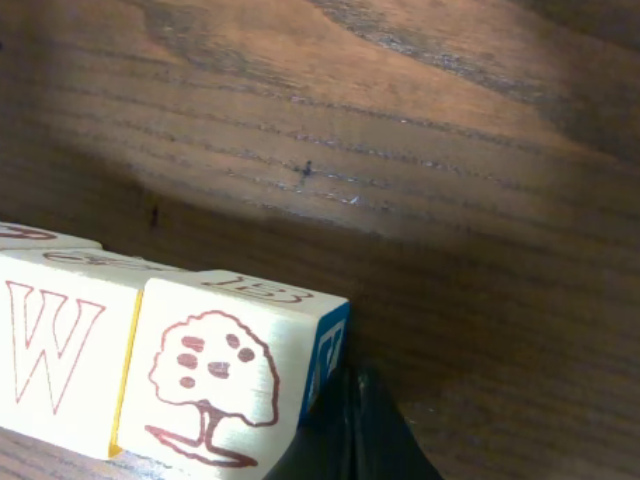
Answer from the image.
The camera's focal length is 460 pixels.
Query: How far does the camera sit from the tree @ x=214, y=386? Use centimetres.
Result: 7.3 cm
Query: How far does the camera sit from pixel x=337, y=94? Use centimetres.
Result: 9.9 cm
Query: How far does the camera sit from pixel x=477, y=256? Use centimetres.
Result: 9.2 cm
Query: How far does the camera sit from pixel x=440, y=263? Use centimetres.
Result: 9.4 cm
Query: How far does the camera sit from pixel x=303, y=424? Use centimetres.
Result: 7.0 cm
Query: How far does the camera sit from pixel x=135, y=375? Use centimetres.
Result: 7.6 cm
